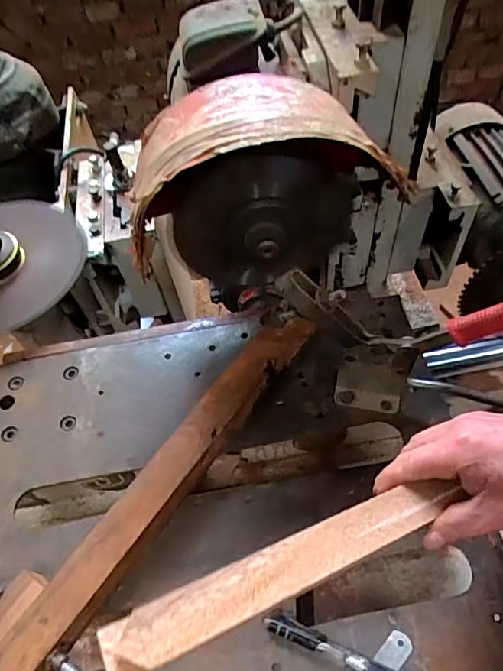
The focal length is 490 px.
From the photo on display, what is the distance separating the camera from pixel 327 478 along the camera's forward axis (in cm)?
48.4

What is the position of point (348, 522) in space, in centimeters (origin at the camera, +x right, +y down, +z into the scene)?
(6.2, 11.9, 30.9)

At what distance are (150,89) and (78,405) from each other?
1591 millimetres

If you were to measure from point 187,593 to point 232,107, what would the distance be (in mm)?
370

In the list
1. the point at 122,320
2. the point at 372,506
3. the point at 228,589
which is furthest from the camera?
the point at 122,320

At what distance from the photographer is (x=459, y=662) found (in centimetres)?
39.3

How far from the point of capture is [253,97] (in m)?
0.425

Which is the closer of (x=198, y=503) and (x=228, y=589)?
(x=228, y=589)

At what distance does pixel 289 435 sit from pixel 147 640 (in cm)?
29.4

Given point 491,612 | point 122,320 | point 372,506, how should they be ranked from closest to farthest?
point 372,506
point 491,612
point 122,320

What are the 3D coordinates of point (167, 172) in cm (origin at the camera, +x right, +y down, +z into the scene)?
(-7.0, -13.6, 40.9)

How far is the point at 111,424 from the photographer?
1.779 feet

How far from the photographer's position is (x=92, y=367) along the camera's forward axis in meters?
0.587

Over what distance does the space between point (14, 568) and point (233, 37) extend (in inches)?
22.35

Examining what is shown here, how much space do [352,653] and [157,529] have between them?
198 mm

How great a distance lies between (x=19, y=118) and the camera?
780mm

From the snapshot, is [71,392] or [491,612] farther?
[71,392]

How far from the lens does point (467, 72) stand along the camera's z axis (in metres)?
1.709

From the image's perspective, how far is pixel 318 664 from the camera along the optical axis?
400 millimetres

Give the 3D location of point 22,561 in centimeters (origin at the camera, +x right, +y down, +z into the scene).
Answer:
(-22.0, 21.7, 47.6)

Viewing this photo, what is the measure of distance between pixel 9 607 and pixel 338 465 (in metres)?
0.471

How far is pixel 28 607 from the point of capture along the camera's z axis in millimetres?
409

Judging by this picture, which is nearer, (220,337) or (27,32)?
(220,337)
